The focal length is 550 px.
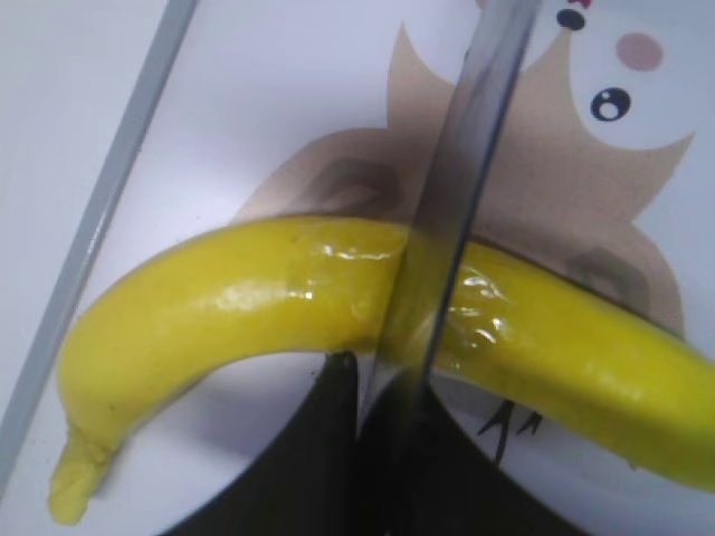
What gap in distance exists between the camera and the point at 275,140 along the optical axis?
0.532ft

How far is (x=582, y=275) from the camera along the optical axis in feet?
0.533

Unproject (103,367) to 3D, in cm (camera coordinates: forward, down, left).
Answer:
(13.6, 2.9, 6.2)

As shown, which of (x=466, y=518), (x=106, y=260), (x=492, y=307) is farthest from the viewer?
(x=106, y=260)

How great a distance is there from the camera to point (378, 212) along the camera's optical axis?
0.530 feet

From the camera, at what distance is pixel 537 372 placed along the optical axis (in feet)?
0.428

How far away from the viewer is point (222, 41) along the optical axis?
16.2 centimetres

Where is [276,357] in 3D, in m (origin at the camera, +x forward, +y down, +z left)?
(0.162, 0.032, 0.024)

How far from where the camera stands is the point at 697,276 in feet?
0.535

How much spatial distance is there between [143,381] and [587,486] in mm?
129

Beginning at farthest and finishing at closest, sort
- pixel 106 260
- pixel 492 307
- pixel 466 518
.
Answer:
pixel 106 260, pixel 492 307, pixel 466 518

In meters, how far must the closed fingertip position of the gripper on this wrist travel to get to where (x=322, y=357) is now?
0.044

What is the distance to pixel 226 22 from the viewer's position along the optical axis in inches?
6.38

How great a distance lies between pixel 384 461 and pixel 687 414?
3.27 inches

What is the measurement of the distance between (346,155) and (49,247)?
0.092m

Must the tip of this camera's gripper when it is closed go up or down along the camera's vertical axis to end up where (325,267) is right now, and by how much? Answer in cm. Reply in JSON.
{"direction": "up", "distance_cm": 3.1}

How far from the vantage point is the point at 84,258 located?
6.38 inches

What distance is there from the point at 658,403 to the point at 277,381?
0.099m

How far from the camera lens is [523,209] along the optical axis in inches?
6.38

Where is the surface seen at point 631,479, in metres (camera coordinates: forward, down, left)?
(0.163, 0.068, -0.081)

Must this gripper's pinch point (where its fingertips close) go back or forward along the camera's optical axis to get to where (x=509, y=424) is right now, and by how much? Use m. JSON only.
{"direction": "forward", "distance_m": 0.043}

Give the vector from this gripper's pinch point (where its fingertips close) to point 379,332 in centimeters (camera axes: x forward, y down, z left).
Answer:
(1.3, -1.5, -0.2)

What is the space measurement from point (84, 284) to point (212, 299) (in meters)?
0.055

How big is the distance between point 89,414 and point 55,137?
0.082 m

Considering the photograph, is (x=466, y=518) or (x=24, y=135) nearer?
(x=466, y=518)

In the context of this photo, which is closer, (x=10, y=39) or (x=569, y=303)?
(x=569, y=303)

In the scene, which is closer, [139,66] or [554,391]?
[554,391]
